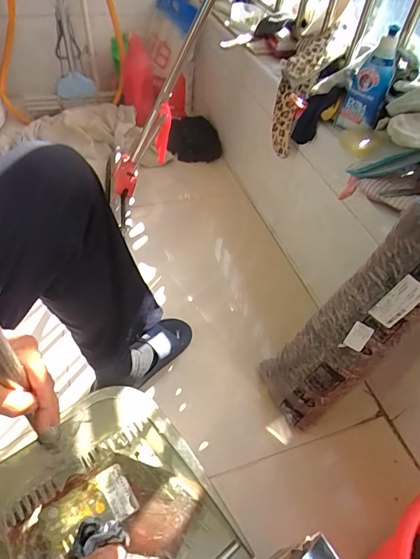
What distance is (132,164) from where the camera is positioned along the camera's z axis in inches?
41.60

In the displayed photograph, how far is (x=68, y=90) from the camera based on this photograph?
1402 millimetres

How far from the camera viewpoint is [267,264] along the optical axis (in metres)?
1.46

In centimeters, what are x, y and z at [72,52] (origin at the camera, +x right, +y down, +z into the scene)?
(-48.0, -79.5, 133.7)

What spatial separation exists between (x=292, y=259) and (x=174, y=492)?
68.4cm

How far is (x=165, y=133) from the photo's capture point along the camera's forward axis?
1016mm

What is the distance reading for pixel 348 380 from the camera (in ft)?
2.16

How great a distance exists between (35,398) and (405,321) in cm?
50.1

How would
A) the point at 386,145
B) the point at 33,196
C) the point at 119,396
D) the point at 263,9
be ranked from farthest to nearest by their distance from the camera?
the point at 263,9 → the point at 386,145 → the point at 119,396 → the point at 33,196

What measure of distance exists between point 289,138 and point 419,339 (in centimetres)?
51.6

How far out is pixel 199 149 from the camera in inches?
50.54

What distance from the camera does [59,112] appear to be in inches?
53.57

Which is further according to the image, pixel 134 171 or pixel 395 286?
pixel 134 171

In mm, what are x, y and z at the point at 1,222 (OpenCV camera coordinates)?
(-258, -71, 474)

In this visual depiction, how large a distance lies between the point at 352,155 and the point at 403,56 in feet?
0.64

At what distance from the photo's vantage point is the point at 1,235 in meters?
0.48

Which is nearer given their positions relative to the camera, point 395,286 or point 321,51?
point 395,286

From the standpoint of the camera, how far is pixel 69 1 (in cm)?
140.2

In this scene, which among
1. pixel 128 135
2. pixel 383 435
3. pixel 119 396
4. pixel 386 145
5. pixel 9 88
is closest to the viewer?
pixel 119 396

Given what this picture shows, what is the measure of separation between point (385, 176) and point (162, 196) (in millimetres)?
692

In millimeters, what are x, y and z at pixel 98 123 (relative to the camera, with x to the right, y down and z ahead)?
(-383, -540, 1315)

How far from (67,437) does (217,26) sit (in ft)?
4.09

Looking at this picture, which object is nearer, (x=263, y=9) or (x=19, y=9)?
(x=263, y=9)
